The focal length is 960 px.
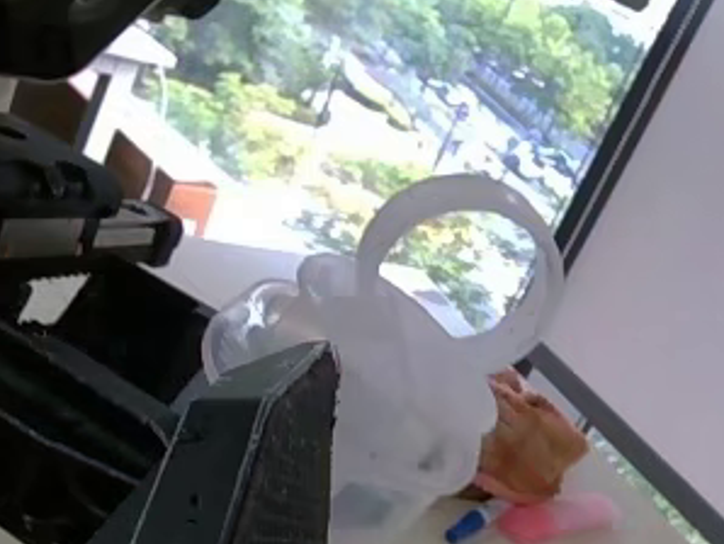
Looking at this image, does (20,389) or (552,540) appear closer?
(20,389)

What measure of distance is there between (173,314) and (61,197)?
0.089 feet

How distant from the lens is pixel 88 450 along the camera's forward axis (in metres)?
0.124

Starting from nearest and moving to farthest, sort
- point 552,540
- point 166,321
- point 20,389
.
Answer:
1. point 20,389
2. point 166,321
3. point 552,540

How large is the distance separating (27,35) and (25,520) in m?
0.068

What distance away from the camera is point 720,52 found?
840mm

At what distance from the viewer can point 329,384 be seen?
96 mm

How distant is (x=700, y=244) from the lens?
819 millimetres

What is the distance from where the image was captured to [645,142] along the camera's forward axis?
873 millimetres

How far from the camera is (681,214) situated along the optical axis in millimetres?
837

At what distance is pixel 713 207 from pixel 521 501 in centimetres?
34.9

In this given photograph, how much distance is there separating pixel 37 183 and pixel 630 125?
2.625ft

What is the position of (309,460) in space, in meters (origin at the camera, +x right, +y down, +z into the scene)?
(-0.005, 0.017, 0.087)

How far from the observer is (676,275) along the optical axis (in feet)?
2.718

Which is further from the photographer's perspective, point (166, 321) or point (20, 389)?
point (166, 321)

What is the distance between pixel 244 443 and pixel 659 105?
2.821 feet

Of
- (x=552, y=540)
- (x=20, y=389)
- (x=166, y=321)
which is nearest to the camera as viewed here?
(x=20, y=389)

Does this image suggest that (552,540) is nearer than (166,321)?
No

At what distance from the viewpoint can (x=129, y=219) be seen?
173 millimetres

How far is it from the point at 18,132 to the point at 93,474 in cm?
6.8

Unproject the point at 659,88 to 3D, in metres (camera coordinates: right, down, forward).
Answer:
(0.274, -0.168, 0.878)

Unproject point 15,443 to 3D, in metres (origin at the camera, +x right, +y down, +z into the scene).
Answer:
(-0.044, 0.022, 0.127)

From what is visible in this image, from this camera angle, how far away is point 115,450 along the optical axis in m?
0.123
